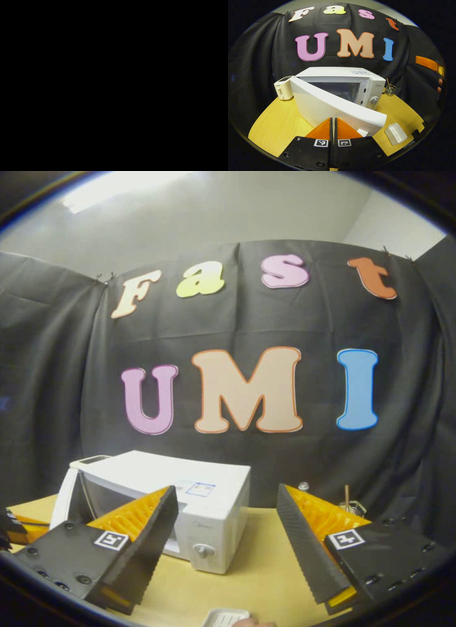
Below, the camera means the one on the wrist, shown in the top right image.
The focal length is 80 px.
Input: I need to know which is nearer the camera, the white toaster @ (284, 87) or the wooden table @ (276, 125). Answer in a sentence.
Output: Of the wooden table @ (276, 125) and the white toaster @ (284, 87), the one nearer the lens is the wooden table.
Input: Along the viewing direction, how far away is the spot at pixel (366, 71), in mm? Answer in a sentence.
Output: From the viewpoint of this photo, the spot at pixel (366, 71) is 377 mm away.
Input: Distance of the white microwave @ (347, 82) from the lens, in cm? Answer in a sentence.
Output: The estimated depth of the white microwave @ (347, 82) from the camera is 28.8 cm.
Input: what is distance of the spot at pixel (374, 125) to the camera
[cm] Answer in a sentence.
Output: From the lens, the spot at pixel (374, 125) is about 10.4 cm away.
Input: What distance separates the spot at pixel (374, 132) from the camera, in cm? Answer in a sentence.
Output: Relative to the camera, the spot at pixel (374, 132) sits at a depth of 11.0 cm.
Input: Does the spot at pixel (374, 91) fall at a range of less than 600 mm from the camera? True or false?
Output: True.
